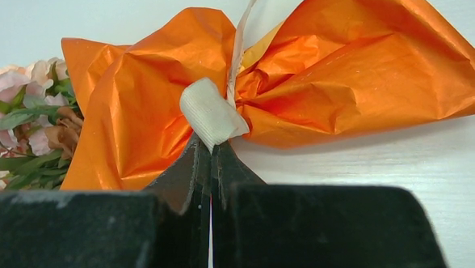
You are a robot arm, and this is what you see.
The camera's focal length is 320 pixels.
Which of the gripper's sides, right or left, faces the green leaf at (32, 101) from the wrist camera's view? Left.
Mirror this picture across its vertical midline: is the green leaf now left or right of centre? Right.
